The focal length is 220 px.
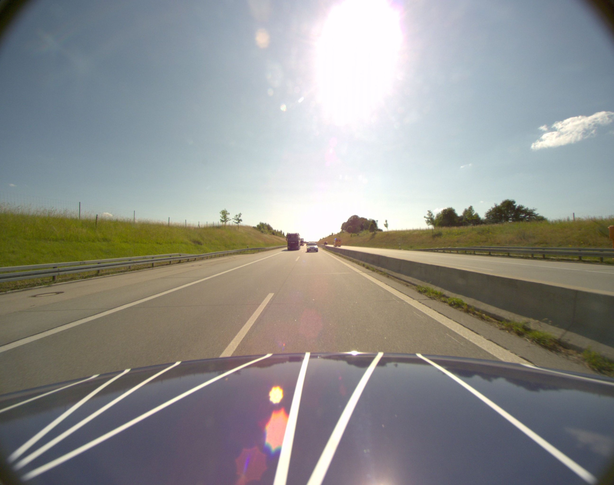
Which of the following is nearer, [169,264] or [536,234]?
[169,264]

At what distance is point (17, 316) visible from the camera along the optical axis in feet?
18.3

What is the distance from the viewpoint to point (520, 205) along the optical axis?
67511 millimetres

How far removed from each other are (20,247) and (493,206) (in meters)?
97.6

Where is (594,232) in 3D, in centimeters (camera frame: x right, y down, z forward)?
(2314, -102, 1744)

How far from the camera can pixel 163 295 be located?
7.46m

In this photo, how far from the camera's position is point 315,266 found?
49.2 feet

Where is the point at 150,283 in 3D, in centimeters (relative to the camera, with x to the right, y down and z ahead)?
(-735, 178, 1007)

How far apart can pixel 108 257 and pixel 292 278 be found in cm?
1360

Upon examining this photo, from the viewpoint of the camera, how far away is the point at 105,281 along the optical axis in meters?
11.0

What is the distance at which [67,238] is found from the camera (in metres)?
13.6

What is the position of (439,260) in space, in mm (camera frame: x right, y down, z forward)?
(10864, 1291, 17913)

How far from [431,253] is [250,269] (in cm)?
2340

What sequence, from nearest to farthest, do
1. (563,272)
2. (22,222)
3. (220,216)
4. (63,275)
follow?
(63,275) < (563,272) < (22,222) < (220,216)

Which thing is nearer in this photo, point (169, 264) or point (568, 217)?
point (169, 264)

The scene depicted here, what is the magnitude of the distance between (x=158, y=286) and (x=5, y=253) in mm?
8099

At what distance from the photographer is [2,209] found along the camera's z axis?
36.6 ft

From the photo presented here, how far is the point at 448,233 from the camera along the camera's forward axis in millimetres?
37731

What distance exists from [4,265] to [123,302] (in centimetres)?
834

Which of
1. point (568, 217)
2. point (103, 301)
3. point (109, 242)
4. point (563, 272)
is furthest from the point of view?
point (568, 217)

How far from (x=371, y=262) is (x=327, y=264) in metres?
3.85

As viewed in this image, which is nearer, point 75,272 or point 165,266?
point 75,272

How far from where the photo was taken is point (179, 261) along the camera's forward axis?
2016 cm
